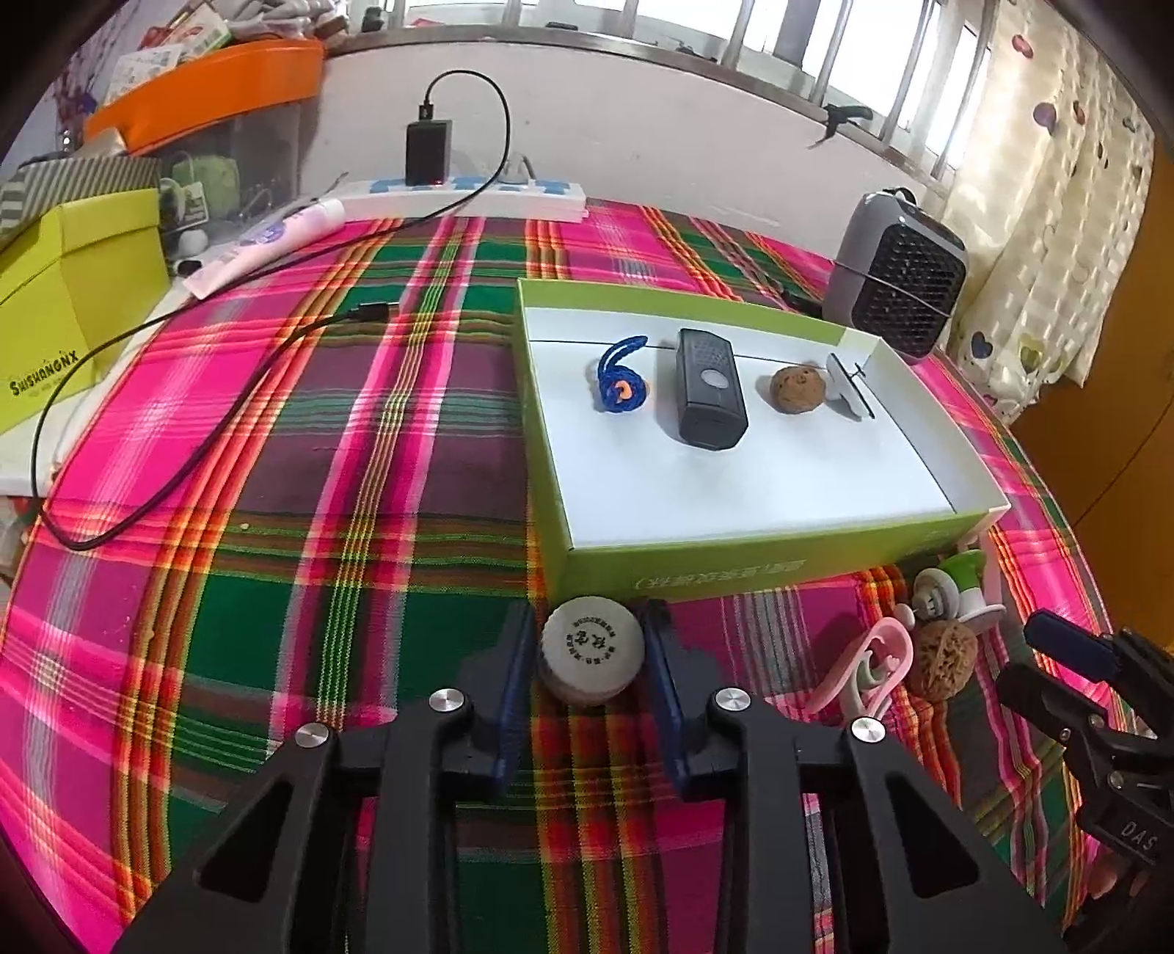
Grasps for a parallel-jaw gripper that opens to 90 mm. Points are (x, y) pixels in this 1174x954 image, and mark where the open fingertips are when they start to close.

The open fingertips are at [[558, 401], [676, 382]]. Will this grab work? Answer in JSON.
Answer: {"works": false, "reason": "blocked"}

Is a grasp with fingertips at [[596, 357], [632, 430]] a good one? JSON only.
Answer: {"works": true}

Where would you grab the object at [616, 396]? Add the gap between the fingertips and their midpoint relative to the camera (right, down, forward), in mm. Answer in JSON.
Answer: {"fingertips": [[594, 366], [638, 418]], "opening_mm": 38, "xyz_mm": [12, -47, 192]}

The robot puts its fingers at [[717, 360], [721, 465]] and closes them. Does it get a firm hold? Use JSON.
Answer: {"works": true}

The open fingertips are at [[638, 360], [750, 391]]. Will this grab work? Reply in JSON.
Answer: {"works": true}

